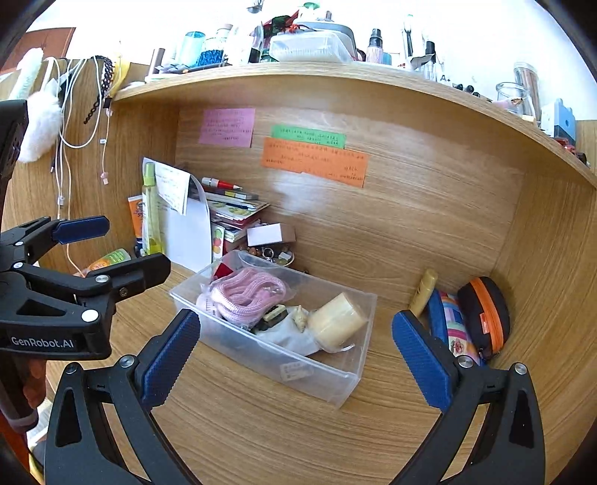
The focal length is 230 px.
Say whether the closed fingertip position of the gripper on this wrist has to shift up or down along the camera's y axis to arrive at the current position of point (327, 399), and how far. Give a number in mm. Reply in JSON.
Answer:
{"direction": "down", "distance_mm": 146}

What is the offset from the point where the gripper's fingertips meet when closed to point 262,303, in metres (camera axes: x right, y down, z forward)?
(-0.044, 0.036, 0.172)

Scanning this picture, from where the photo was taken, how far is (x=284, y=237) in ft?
1.393

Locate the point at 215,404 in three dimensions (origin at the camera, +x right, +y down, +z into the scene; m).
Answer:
(-0.093, 0.184, 0.215)

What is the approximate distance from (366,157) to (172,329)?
0.398 m

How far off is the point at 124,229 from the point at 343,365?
0.531m

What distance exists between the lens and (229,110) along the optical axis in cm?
42.6

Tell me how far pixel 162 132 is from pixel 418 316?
70.7 cm

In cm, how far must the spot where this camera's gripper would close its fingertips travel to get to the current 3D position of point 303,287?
25.0

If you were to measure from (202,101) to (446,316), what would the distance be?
2.039 ft

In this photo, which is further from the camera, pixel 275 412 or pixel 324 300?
pixel 324 300

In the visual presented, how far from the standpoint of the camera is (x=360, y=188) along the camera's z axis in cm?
40.5

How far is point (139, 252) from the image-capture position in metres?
0.458

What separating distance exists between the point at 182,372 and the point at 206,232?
248 millimetres

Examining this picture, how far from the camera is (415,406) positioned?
0.758 ft

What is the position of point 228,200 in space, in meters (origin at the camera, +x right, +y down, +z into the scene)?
(-0.129, -0.095, 0.434)

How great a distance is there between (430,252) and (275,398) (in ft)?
1.215

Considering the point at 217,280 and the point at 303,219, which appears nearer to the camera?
the point at 217,280

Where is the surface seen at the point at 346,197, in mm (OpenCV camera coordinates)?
(98, -95, 421)

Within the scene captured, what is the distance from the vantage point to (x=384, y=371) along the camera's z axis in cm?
29.2

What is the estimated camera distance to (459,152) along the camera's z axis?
30.7 cm

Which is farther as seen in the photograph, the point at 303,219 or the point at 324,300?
the point at 303,219

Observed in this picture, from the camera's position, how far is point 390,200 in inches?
15.45

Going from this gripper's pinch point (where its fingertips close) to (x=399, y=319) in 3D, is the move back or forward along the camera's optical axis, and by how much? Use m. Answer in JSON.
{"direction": "back", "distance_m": 0.028}

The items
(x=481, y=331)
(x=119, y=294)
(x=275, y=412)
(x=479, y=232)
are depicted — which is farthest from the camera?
(x=479, y=232)

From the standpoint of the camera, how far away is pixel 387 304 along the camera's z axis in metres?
0.443

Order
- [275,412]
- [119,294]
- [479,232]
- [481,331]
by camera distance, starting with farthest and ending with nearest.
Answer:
[479,232], [481,331], [275,412], [119,294]
